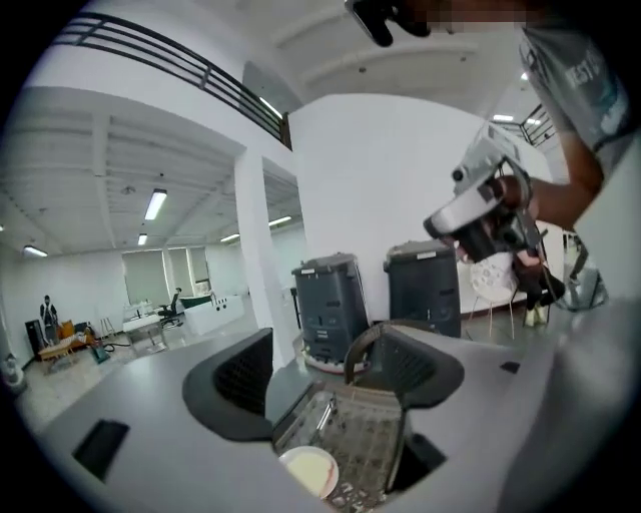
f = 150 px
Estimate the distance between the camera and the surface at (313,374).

Somewhere near 1.23 metres.

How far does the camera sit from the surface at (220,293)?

5.79 metres, roughly.

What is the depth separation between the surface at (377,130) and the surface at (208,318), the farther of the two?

My estimate is 1.39 metres.

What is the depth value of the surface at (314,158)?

It's 2.03 metres away.

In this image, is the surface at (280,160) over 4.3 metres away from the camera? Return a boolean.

False

